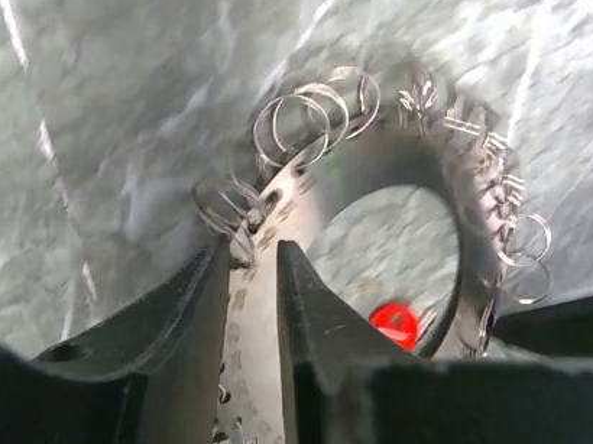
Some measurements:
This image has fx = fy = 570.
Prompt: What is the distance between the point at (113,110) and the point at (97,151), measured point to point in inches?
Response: 0.5

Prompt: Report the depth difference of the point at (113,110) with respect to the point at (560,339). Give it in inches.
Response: -3.7

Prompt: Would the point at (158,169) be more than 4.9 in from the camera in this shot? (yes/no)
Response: Yes

